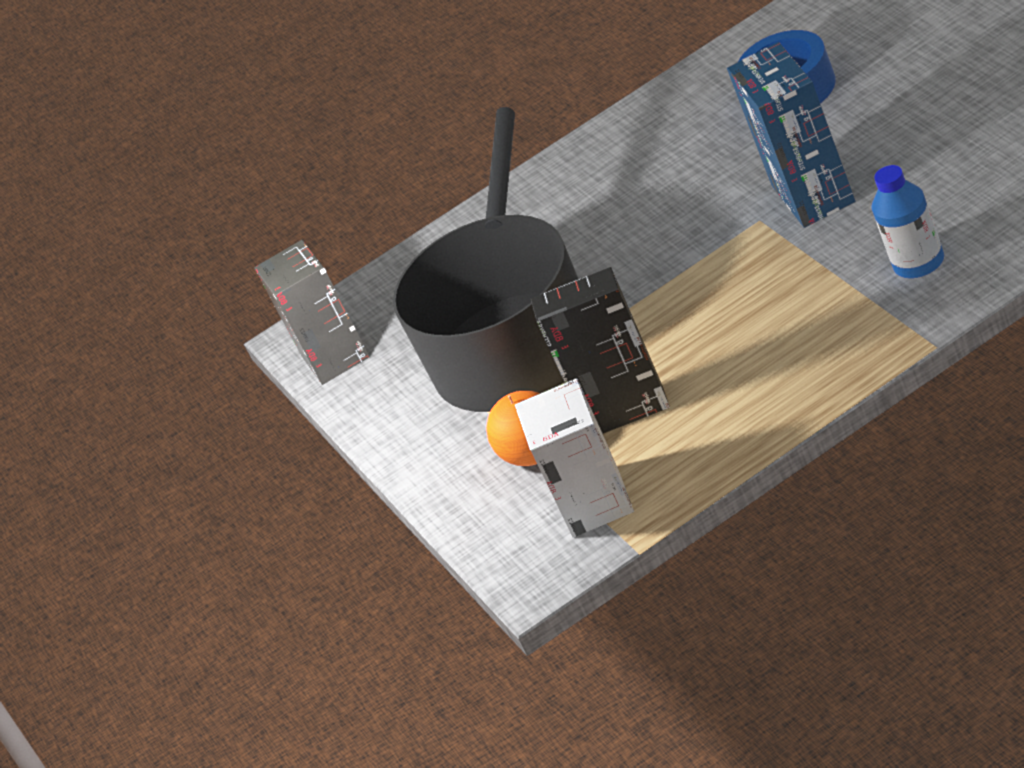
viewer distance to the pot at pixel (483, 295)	11.2 ft
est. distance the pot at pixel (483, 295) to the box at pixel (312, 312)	0.6 ft
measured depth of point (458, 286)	11.1 ft
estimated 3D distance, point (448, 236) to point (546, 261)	0.4 ft
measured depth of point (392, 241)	15.4 ft
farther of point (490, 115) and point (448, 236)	Point (490, 115)
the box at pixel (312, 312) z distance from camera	11.1 ft
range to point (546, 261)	11.0 ft
